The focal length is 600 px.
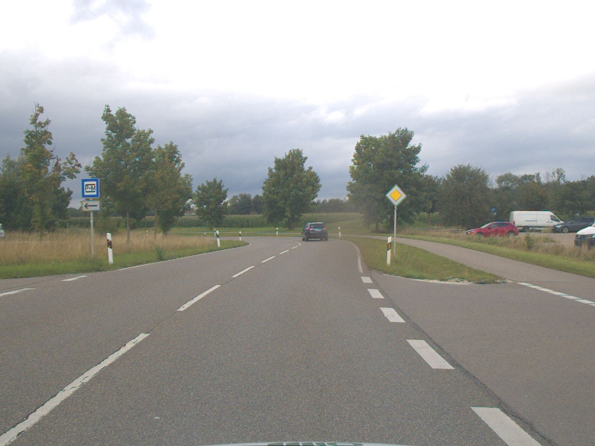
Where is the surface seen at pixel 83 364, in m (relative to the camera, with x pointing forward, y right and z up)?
(6.07, -2.18, -1.37)

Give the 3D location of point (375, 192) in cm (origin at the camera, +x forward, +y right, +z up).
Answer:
(6568, 850, 319)

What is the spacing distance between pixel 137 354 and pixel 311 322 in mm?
3164

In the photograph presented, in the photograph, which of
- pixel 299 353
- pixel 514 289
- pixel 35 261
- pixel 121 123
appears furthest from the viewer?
pixel 121 123

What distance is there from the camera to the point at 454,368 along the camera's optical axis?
6409 millimetres

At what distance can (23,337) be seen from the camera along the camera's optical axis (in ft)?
24.1

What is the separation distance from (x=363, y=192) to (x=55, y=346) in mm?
60392

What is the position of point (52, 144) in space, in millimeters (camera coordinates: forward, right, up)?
(26894, -11101, 3403)

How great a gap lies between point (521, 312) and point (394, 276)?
21.1 ft

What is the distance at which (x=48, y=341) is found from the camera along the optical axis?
7175mm

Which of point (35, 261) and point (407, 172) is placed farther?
point (407, 172)

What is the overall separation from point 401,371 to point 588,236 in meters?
24.3

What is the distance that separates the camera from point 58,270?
1668 cm

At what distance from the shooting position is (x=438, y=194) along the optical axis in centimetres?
7871

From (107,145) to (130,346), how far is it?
27.8 meters

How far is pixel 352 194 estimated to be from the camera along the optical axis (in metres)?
70.1

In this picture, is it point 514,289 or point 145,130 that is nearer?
point 514,289

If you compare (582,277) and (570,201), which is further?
(570,201)

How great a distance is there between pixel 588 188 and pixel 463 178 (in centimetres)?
1580

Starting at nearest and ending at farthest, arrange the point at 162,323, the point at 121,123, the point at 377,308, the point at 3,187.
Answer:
the point at 162,323 < the point at 377,308 < the point at 121,123 < the point at 3,187

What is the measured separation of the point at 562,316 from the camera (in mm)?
10117

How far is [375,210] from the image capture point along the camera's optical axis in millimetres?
70804

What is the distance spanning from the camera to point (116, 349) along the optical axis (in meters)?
6.80
